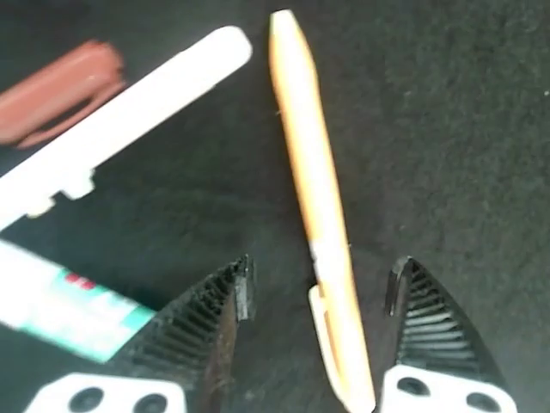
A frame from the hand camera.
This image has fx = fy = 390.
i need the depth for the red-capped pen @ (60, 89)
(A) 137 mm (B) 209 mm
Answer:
(A) 137 mm
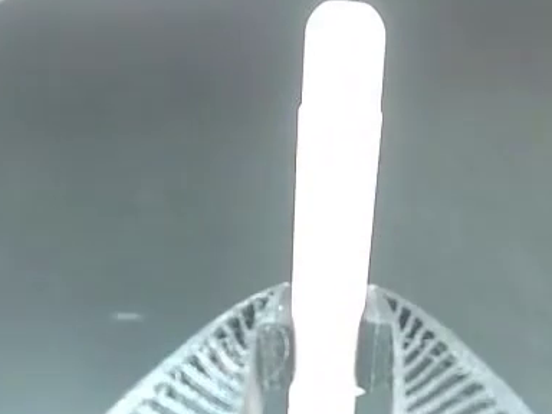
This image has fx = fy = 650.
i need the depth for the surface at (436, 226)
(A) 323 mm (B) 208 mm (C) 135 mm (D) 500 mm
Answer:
(A) 323 mm
